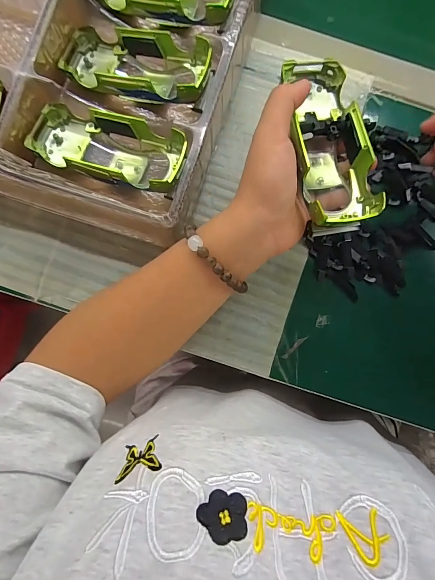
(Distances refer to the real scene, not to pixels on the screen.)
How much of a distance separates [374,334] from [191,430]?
7.80 inches

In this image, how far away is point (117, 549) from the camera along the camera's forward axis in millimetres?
152

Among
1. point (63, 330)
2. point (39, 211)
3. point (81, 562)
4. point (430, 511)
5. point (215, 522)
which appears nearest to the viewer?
point (81, 562)

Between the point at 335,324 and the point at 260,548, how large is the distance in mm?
194

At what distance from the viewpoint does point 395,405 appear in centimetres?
31.0

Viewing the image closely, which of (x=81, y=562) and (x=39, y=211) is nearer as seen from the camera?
(x=81, y=562)

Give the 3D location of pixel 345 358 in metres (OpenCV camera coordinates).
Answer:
(0.121, 0.065, 0.307)

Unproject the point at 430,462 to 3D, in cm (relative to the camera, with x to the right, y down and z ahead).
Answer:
(47.8, 38.8, 72.8)

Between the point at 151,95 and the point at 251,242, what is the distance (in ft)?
0.53

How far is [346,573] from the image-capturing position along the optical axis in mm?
163

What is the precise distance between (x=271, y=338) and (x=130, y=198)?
0.18m

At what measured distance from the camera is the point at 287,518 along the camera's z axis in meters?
0.18

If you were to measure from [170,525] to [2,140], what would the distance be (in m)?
0.29

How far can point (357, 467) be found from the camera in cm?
20.9

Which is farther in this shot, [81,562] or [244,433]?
[244,433]

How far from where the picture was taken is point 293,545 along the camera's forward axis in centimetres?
17.4

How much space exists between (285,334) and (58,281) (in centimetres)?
21.5

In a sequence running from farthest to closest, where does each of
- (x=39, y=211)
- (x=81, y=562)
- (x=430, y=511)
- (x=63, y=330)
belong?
(x=39, y=211)
(x=63, y=330)
(x=430, y=511)
(x=81, y=562)

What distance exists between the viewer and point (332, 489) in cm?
19.6

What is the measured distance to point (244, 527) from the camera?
171 mm

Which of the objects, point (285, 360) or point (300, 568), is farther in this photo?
point (285, 360)

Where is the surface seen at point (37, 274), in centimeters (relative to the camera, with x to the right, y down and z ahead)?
(-16.5, -1.4, 29.6)

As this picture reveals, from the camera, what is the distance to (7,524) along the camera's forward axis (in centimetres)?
17.0
